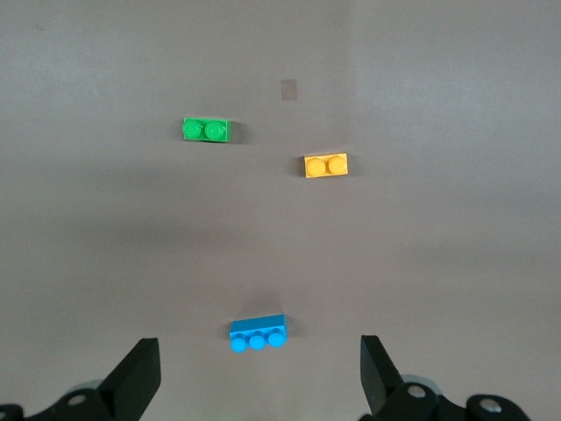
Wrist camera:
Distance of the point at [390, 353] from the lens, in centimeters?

62.3 centimeters.

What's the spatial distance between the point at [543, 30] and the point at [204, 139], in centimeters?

51.7 centimeters.

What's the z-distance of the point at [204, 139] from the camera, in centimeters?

48.9 centimeters.

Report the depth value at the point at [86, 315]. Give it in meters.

0.607 meters.

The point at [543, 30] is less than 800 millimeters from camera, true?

Yep.

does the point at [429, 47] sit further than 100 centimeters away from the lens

Nope.

